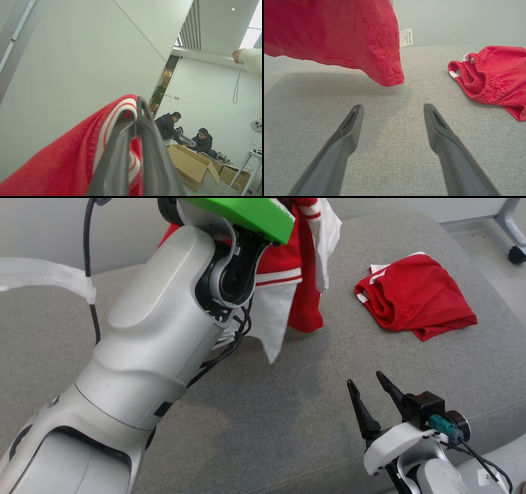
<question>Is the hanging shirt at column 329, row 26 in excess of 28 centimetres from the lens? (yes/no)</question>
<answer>no</answer>
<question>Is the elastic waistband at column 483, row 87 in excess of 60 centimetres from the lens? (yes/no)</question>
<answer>no</answer>
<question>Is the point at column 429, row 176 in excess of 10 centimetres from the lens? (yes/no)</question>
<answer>yes</answer>
